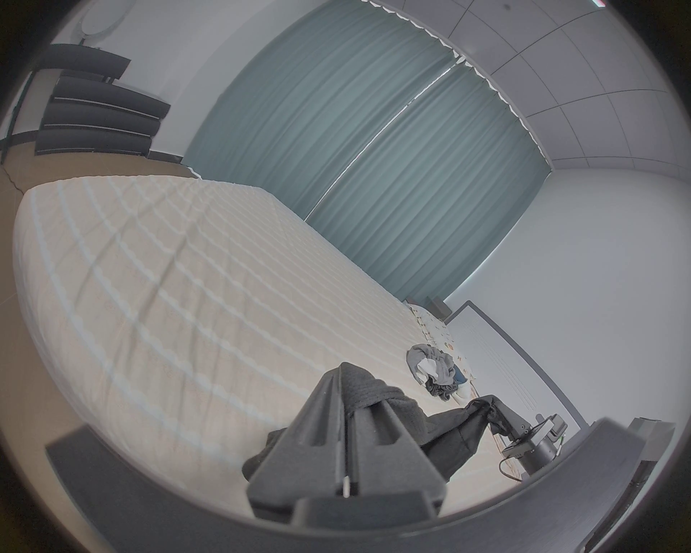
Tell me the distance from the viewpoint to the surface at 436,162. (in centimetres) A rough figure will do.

148 cm

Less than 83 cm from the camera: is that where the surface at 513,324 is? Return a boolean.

False

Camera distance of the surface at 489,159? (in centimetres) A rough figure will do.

141 cm

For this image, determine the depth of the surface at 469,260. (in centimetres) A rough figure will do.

180 cm

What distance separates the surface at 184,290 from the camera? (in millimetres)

276 mm

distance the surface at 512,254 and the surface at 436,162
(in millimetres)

1168 mm

